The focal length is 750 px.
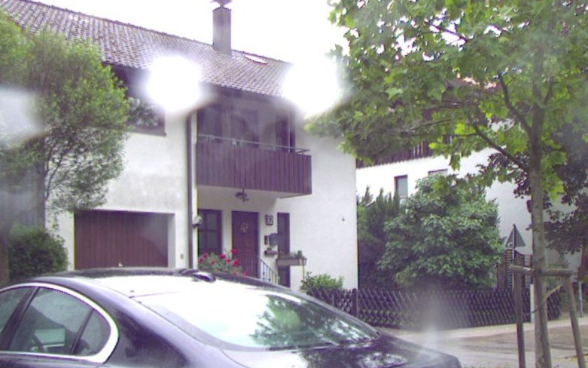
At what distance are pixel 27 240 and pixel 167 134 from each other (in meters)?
4.83

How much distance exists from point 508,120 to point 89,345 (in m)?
6.85

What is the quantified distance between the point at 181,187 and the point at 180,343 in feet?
42.3

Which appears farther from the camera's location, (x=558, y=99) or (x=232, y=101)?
(x=232, y=101)

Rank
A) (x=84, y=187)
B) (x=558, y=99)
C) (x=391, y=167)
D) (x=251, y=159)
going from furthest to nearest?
1. (x=391, y=167)
2. (x=251, y=159)
3. (x=84, y=187)
4. (x=558, y=99)

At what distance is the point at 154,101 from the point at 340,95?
9.60 m

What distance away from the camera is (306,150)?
2177 cm

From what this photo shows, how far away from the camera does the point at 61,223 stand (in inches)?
599

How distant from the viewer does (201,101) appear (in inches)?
674

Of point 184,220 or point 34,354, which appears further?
point 184,220

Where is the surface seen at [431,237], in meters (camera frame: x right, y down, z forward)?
(3.49, 1.31, 19.20)

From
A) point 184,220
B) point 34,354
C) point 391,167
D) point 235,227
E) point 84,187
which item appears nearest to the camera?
point 34,354

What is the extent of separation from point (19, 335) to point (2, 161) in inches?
296

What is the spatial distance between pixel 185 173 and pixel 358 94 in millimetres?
10478

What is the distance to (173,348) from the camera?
14.5 ft

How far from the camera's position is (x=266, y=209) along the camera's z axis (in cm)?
2053

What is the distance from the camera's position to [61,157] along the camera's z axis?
12.6m

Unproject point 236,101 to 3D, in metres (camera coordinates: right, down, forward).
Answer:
(-1.55, -2.09, 20.22)

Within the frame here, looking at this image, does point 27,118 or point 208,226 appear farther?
point 208,226

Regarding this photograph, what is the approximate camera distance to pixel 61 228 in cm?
1520

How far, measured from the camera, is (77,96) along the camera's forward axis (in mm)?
12345

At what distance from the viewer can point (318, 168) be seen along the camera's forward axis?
22.0 m

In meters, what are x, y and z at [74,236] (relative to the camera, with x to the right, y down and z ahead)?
(-4.62, 1.06, 15.55)
